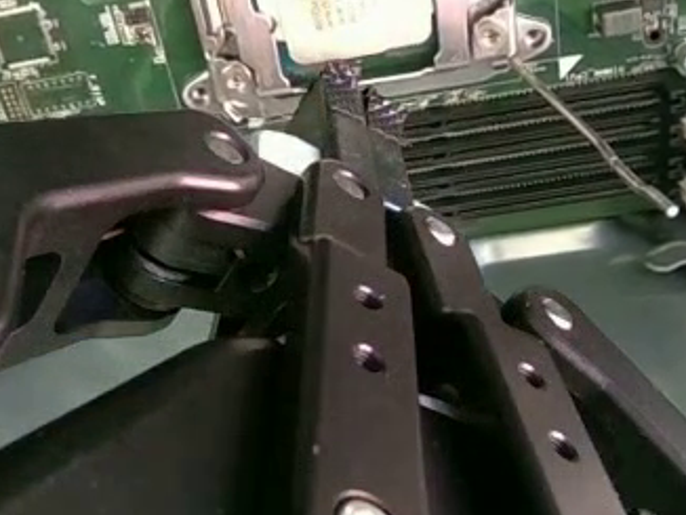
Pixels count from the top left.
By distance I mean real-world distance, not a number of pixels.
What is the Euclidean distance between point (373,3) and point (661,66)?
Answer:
around 8.4 centimeters
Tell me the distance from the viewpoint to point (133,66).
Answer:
around 22.8 centimeters
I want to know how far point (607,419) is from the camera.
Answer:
around 10.8 centimeters
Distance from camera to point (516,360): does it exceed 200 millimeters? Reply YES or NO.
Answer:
NO
